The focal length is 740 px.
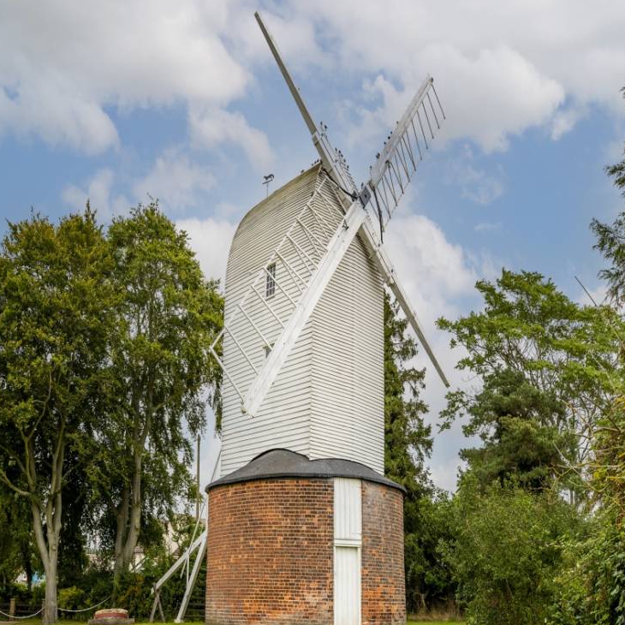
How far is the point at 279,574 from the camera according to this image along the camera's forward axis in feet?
54.5

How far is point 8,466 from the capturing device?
24.5 meters

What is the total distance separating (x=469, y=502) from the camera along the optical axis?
519 inches

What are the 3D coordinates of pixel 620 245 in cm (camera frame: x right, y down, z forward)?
(863, -187, 2111)

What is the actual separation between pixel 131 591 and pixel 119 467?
416 centimetres

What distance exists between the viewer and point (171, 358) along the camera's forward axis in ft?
83.2

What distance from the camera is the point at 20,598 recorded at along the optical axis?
28.4m

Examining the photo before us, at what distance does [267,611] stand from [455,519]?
664cm

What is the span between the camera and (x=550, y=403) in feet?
87.5

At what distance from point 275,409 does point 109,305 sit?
25.1 feet

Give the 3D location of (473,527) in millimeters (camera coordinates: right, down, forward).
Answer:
(2187, 2924, 9959)

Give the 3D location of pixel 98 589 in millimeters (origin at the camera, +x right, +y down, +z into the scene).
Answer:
(-7328, 9462, 24522)

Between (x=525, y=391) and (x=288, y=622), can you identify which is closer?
(x=288, y=622)

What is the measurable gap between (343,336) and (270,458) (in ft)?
13.1

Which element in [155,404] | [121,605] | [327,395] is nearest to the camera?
[327,395]

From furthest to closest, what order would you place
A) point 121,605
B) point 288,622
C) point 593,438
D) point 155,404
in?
1. point 155,404
2. point 121,605
3. point 288,622
4. point 593,438

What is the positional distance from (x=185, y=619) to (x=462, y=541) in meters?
14.4

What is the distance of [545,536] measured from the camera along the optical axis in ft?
32.5

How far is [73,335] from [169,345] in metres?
3.86

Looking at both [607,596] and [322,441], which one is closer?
[607,596]

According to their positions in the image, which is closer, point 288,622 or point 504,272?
point 288,622

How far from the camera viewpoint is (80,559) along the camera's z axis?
2721 centimetres

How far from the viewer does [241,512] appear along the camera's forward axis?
17.6 meters
